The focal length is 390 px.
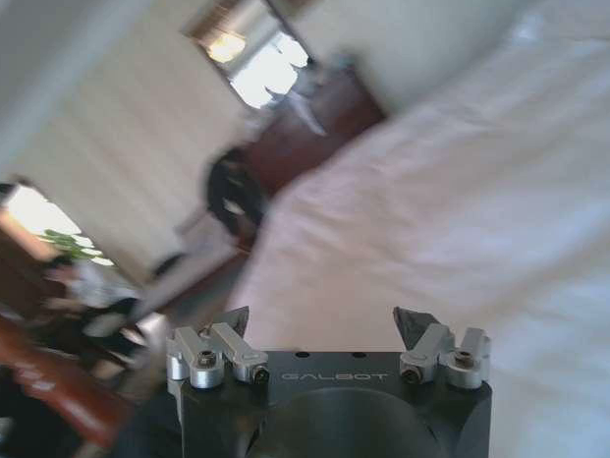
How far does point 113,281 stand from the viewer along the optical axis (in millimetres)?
3524

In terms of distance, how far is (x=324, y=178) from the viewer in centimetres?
150.3

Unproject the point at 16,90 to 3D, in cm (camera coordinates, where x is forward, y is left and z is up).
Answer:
(339.6, 258.1, 123.5)

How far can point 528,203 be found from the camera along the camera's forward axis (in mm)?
523

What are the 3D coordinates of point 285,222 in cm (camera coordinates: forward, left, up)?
(132.6, 6.7, 2.2)

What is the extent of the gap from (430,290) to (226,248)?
2821mm

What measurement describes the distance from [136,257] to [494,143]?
423.4 cm

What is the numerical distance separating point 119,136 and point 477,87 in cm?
350.4

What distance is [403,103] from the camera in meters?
3.304

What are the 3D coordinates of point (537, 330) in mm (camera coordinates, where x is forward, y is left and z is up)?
(373, -227, -99)

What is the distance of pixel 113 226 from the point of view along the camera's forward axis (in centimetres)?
415.9

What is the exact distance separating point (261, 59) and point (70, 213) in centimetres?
269.3

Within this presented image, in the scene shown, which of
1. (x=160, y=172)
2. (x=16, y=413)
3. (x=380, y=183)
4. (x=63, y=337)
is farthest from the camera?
(x=160, y=172)

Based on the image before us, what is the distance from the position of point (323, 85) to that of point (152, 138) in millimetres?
1824

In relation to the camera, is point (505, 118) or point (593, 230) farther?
point (505, 118)

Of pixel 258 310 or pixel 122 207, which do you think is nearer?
pixel 258 310

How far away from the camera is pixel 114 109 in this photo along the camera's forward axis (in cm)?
362.4

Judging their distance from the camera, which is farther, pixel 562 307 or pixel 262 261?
pixel 262 261

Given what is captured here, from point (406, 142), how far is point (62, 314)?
323.6cm

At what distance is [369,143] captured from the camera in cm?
145.1

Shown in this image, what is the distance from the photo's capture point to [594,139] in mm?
537

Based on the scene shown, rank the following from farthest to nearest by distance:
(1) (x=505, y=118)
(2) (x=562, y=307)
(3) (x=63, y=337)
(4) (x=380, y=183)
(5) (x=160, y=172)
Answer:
1. (5) (x=160, y=172)
2. (3) (x=63, y=337)
3. (4) (x=380, y=183)
4. (1) (x=505, y=118)
5. (2) (x=562, y=307)

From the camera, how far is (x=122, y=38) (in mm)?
3346
